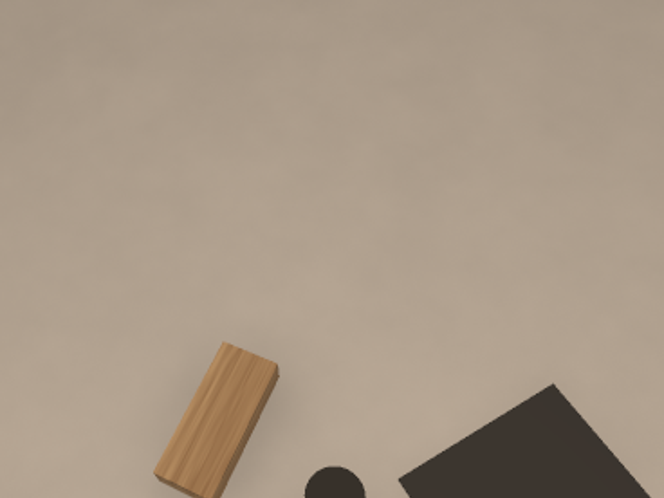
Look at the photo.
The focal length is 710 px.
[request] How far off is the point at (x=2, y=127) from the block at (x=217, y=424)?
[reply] 29.2 cm
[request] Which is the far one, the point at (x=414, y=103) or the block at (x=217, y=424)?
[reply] The point at (x=414, y=103)
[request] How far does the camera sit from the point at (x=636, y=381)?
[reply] 41.4 cm
